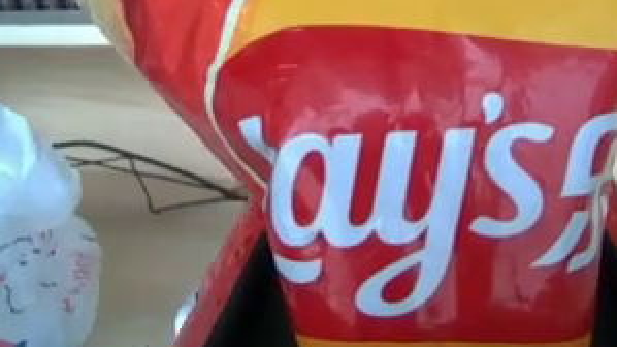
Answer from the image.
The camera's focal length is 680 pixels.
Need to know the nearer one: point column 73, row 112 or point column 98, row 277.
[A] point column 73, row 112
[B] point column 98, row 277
B
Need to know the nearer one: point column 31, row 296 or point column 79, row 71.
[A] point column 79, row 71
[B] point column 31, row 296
B
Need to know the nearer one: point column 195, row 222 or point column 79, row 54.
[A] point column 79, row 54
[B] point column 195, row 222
B
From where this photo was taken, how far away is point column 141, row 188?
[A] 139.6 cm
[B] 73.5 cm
B
